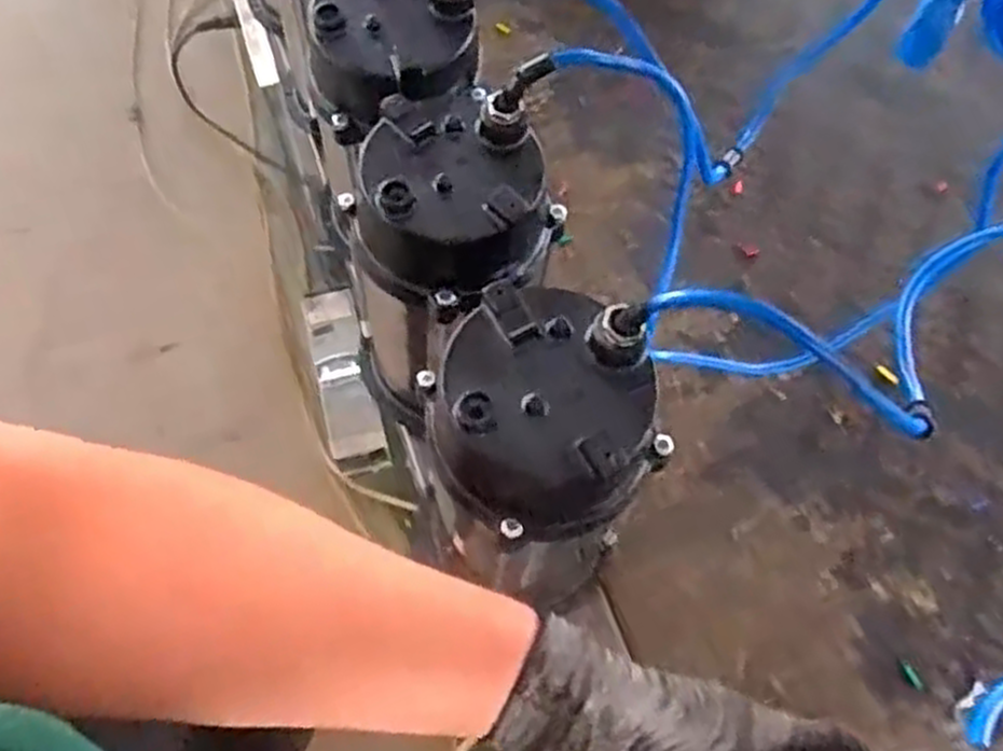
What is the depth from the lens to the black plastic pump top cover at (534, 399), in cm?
44.7
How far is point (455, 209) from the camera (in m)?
0.481
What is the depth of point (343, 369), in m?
1.405
